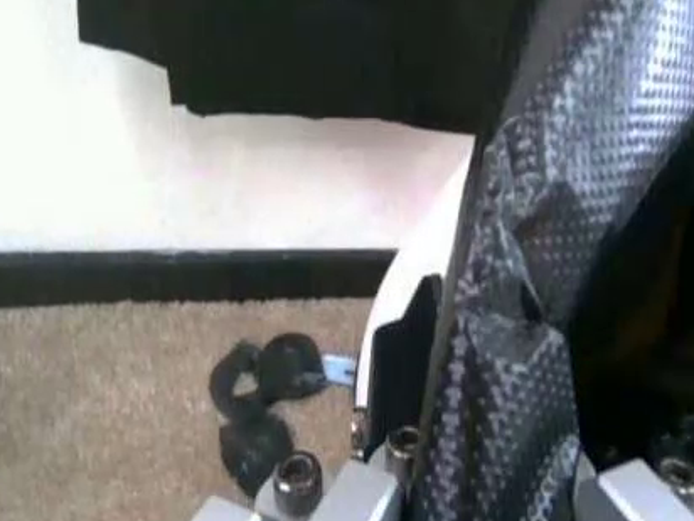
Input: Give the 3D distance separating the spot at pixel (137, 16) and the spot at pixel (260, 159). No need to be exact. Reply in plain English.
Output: It's about 16 centimetres.
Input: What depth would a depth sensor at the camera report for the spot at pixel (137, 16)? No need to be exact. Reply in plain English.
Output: About 34 centimetres.
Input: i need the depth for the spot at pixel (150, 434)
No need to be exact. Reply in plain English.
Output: 50 centimetres.
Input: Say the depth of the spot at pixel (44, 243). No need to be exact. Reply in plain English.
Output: Its depth is about 50 centimetres.
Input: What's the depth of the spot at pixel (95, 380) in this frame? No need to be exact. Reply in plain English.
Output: Estimated at 52 centimetres.
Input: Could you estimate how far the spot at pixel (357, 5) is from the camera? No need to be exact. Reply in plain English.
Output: About 35 centimetres from the camera.
